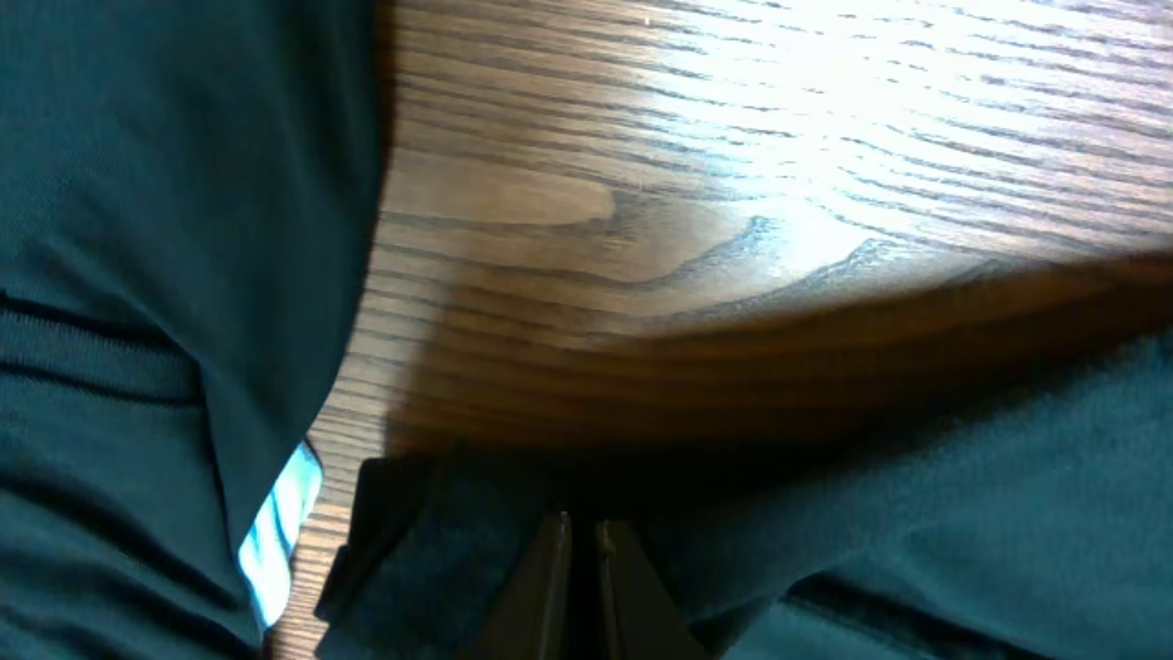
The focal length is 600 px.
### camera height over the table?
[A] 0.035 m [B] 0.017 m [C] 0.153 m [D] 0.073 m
C

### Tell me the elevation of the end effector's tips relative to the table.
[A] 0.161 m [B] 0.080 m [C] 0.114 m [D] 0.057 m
B

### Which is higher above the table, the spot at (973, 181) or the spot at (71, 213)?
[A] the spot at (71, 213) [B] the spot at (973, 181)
A

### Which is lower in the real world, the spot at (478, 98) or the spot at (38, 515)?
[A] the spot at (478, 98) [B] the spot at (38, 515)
A

